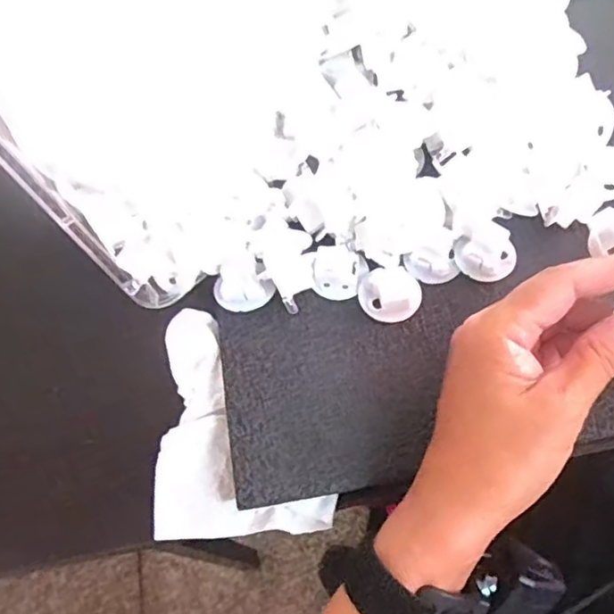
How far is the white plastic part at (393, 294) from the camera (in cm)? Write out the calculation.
Endpoints: (357, 294), (422, 294)
Actual size ≈ 3.4 cm
Size in the image = 422 - 357 = 65 px
Focal length ≈ 600 px
Depth = focal length * actual size / size in the image = 600 * 3.4 / 65 = 31.4 cm
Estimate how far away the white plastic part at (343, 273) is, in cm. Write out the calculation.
Endpoints: (311, 271), (368, 271)
Actual size ≈ 3.0 cm
Size in the image = 368 - 311 = 57 px
Depth = focal length * actual size / size in the image = 600 * 3.0 / 57 = 31.6 cm
